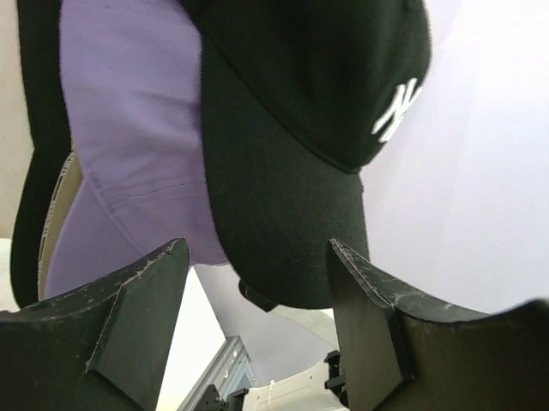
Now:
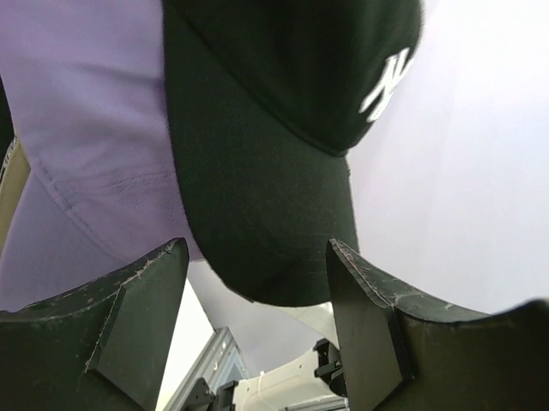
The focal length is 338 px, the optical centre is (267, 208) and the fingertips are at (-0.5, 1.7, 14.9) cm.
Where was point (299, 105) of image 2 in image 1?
[317, 129]
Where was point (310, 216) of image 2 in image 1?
[324, 226]
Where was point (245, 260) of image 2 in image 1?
[265, 265]
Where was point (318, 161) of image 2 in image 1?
[333, 177]
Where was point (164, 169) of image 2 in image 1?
[196, 179]
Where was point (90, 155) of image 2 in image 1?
[135, 166]
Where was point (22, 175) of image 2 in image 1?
[76, 184]
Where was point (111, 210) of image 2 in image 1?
[148, 215]
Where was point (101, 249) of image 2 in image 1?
[136, 250]
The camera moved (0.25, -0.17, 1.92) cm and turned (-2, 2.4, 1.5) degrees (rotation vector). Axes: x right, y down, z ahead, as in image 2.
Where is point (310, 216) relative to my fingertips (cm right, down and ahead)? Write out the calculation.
In image 1: (324, 226)
Lens distortion: small
Corrected for the turn = (324, 226) rotated by (2, -2.4, -1.5) degrees = (310, 213)
Disparity in y = 213 - 216 = -3 px, too small to triangulate
Estimated depth: about 15.7 cm
Right of the camera = (x - centre x) * depth / focal length = (310 - 267) * 15.7 / 338 = 2.0 cm
Down from the camera = (y - centre y) * depth / focal length = (216 - 208) * 15.7 / 338 = 0.4 cm
Offset = (right, down, depth) - fingertips = (2.0, 0.4, 15.7) - (-0.5, 1.7, 14.9) = (2.5, -1.3, 0.8) cm
Would the fingertips close on that exact spot? no
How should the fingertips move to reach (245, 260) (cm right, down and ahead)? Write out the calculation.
In image 1: (265, 265)
Lens distortion: small
Corrected for the turn = (265, 265) rotated by (2, -2.4, -1.5) degrees = (252, 253)
Disparity in x = 252 - 245 = 7 px, too small to triangulate
Estimated depth: about 14.2 cm
Right of the camera = (x - centre x) * depth / focal length = (245 - 267) * 14.2 / 338 = -0.9 cm
Down from the camera = (y - centre y) * depth / focal length = (260 - 208) * 14.2 / 338 = 2.2 cm
Offset = (right, down, depth) - fingertips = (-0.9, 2.2, 14.2) - (-0.5, 1.7, 14.9) = (-0.4, 0.5, -0.7) cm
Would the fingertips close on that exact spot? yes
